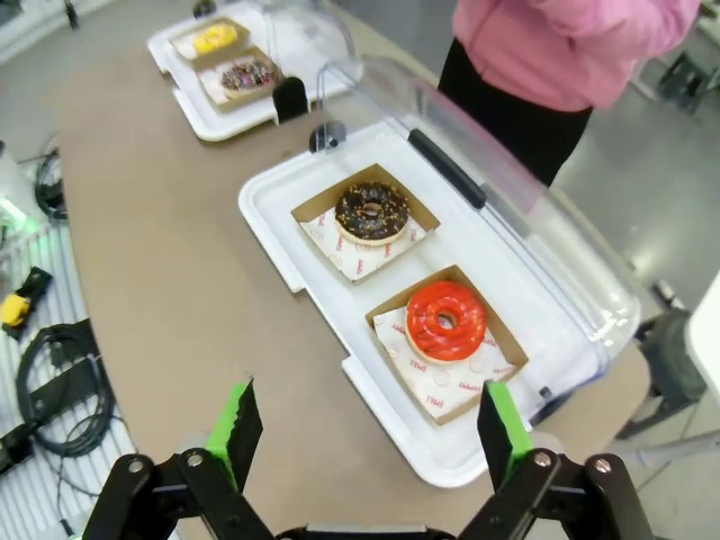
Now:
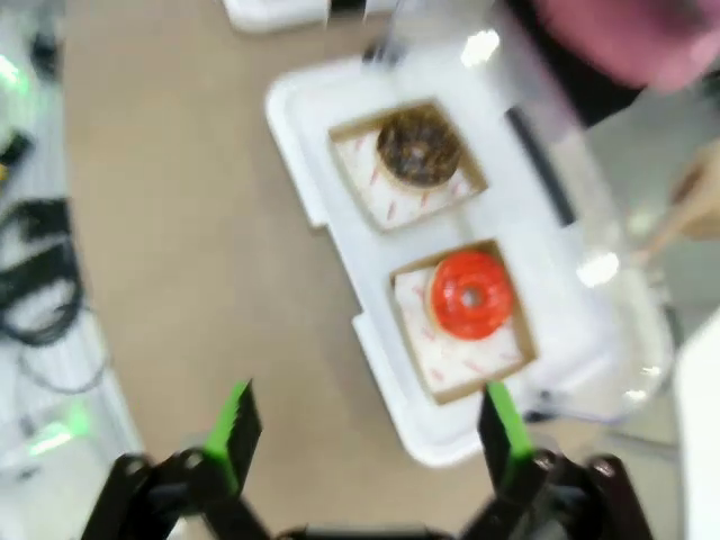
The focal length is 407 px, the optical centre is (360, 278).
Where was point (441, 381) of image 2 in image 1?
[441, 406]
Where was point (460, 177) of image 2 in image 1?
[415, 224]
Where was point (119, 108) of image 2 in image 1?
[119, 230]
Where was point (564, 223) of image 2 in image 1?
[476, 207]
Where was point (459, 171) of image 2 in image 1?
[411, 219]
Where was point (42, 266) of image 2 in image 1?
[72, 382]
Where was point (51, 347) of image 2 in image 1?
[88, 456]
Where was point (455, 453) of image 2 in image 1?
[468, 473]
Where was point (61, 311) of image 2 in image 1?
[95, 421]
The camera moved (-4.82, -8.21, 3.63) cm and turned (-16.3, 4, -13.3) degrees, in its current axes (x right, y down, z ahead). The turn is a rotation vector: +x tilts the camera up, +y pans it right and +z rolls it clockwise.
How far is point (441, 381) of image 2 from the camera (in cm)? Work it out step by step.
In image 1: (441, 406)
Lens distortion: small
Without the rotation = (441, 406) rotated by (16.3, -4, 13.3) degrees = (392, 297)
Disparity in y = 297 - 381 = -84 px
Pixels from centre = 297 - 278 = 19 px
Depth = (focal length * move down - pixels from centre * move ahead) / disparity = (407 * (-8.21) - 19 * 3.63) / (-84) = (-3341.47 - 68.97) / (-84) = -3410.44 / (-84) = 40.6 cm
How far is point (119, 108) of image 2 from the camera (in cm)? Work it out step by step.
In image 1: (119, 230)
Lens distortion: too large to triangulate
Estimated depth: about 40.7 cm
